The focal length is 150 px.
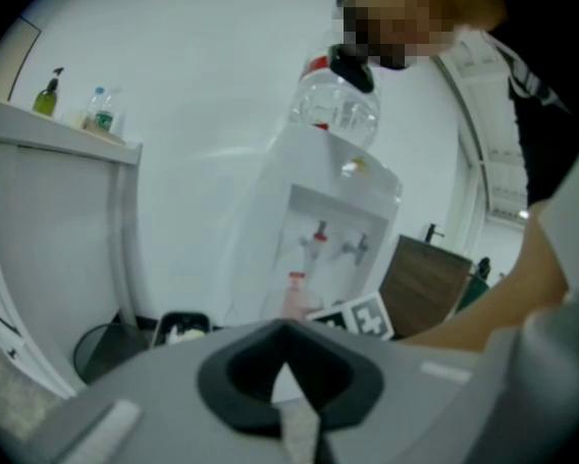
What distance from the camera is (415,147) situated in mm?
749

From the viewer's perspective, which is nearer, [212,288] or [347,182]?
[347,182]

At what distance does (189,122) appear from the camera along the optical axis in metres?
0.366

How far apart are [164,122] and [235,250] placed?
1.580 ft

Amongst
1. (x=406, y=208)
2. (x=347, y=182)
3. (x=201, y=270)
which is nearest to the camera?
(x=347, y=182)

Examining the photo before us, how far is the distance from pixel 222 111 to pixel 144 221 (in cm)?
43.2

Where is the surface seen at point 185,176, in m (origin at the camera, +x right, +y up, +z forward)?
(-0.318, 0.174, 0.406)

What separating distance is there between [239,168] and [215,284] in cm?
42.2

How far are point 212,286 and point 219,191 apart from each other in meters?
0.351

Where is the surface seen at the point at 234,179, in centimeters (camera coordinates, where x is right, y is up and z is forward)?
(-17.2, 16.7, 46.3)

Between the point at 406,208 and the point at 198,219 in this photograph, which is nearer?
the point at 198,219

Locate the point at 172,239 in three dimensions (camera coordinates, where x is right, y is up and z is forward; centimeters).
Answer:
(-38.5, -1.9, 43.3)

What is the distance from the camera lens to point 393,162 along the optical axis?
705mm

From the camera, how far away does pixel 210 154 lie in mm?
418

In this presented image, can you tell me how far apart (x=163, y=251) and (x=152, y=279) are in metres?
0.135

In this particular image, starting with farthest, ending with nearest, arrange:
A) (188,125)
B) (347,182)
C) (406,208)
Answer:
(406,208), (188,125), (347,182)

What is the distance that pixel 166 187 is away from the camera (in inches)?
15.39

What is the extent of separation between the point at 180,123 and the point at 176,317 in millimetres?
727

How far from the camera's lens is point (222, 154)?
0.431m

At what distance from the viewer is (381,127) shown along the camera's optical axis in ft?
2.066

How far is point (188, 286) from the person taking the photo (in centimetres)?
49.2

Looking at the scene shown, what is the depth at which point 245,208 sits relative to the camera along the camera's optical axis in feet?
1.626

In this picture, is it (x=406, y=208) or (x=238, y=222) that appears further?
(x=406, y=208)
